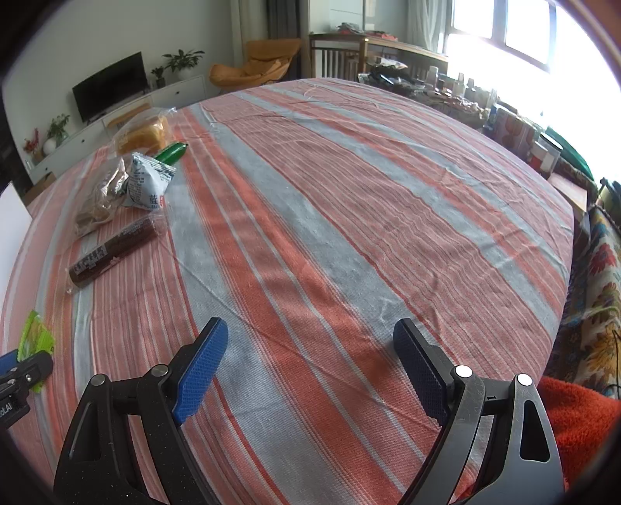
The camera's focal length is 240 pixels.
(1) What's the camera-distance offset of the spot at pixel (450, 82) beyond the spot at pixel (122, 160), in cm?
Solution: Approx. 40.0 cm
(2) The spot at pixel (161, 373) is how far from the camera, in cm?
Solution: Approx. 6.4 cm
(3) What is the direct line distance between the spot at pixel (161, 373) and the spot at pixel (396, 315), in cm?
Solution: Approx. 11.5 cm
